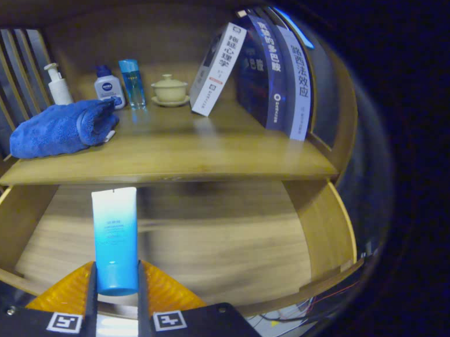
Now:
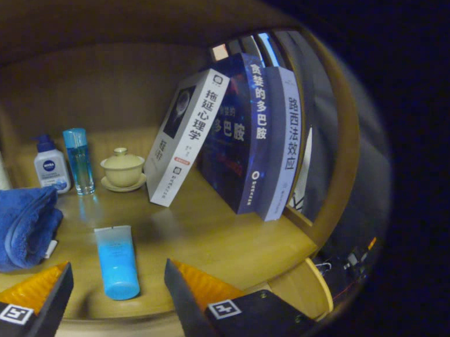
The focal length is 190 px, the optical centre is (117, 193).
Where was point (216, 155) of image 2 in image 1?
[247, 85]
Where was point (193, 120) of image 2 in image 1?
[221, 53]
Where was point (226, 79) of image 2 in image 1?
[244, 30]
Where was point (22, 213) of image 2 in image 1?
[89, 107]
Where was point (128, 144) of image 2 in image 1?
[174, 73]
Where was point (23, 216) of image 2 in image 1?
[90, 108]
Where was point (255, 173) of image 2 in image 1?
[276, 95]
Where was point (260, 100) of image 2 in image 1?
[270, 44]
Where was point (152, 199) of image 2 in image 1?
[193, 109]
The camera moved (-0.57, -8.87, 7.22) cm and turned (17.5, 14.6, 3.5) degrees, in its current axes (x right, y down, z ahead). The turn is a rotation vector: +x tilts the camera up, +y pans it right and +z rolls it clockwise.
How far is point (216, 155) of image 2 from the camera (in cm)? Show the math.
Match in image 1: (247, 85)
Lens distortion: too large to triangulate
Depth by eye: about 29.5 cm
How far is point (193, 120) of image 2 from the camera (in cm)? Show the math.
Match in image 1: (221, 53)
Lens distortion: too large to triangulate
Depth by eye: about 22.0 cm
